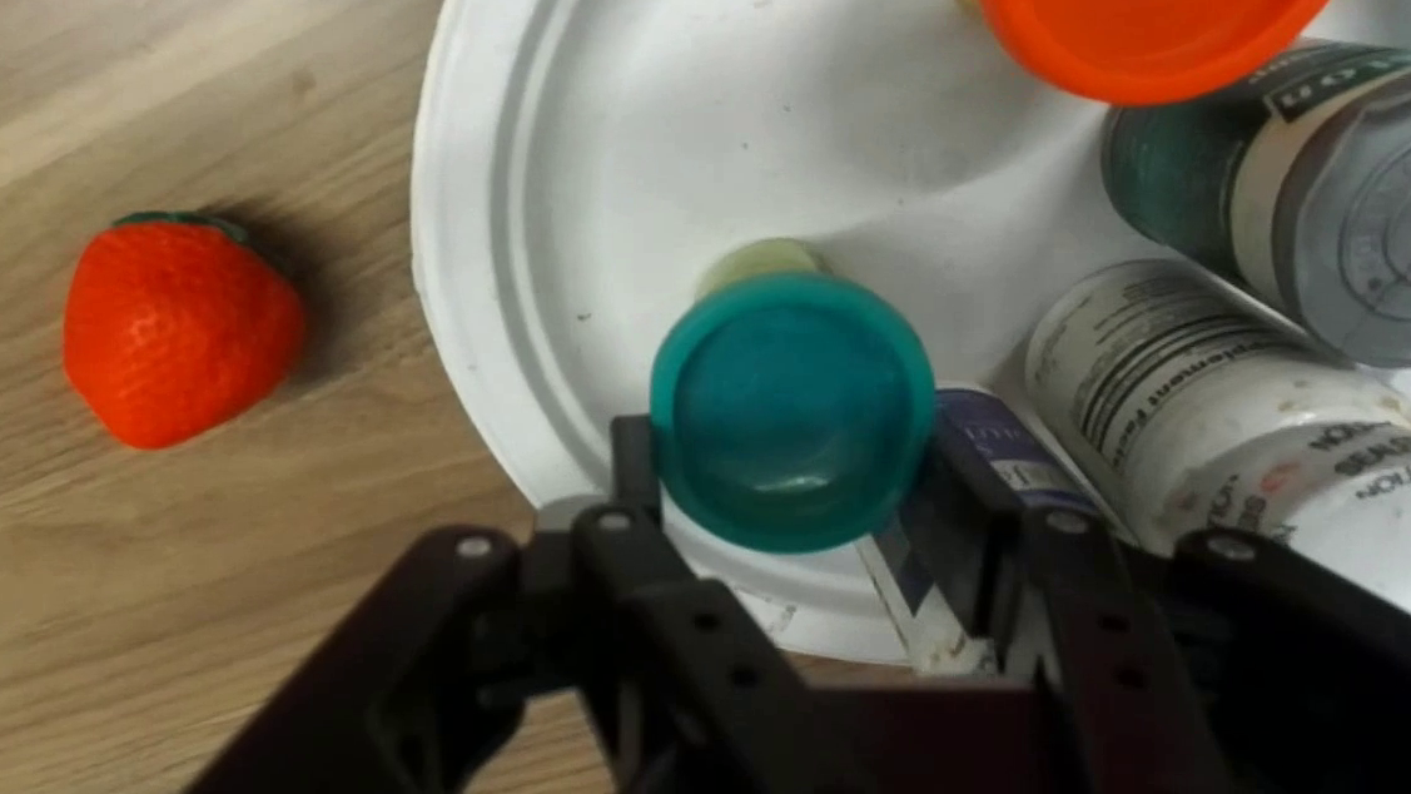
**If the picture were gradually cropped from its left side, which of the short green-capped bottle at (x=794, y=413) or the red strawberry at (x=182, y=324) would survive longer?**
the short green-capped bottle

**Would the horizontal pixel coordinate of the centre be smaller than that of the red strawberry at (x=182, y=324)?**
no

